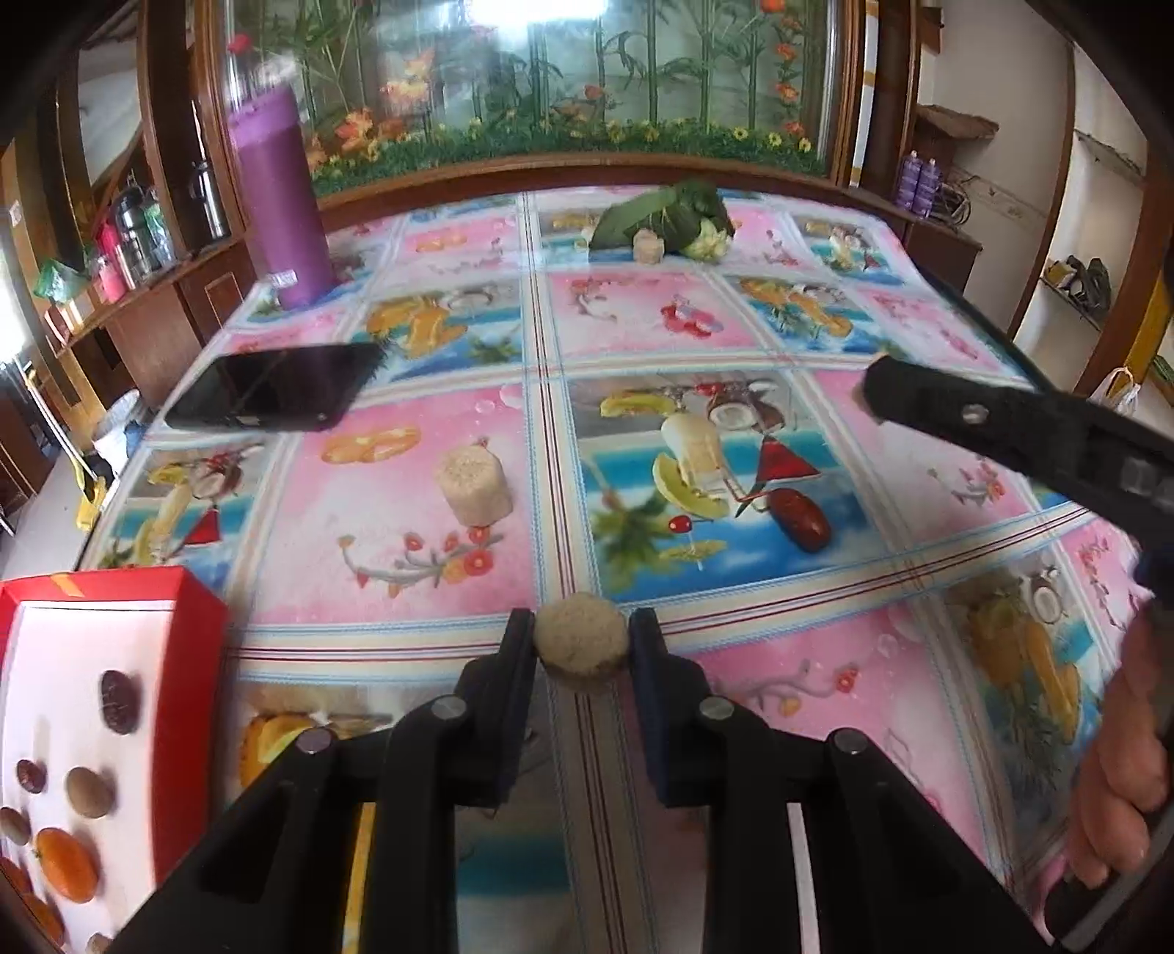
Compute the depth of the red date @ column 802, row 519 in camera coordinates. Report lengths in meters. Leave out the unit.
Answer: 0.159
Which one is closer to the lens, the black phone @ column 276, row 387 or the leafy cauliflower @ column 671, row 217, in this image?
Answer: black phone
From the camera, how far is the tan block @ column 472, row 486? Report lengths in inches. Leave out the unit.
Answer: 6.2
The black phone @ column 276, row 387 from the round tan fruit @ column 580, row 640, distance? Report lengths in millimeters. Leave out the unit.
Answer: 246
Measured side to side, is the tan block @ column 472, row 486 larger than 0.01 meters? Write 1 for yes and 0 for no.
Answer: 1
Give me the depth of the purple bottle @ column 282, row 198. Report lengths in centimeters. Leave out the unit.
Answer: 25.4
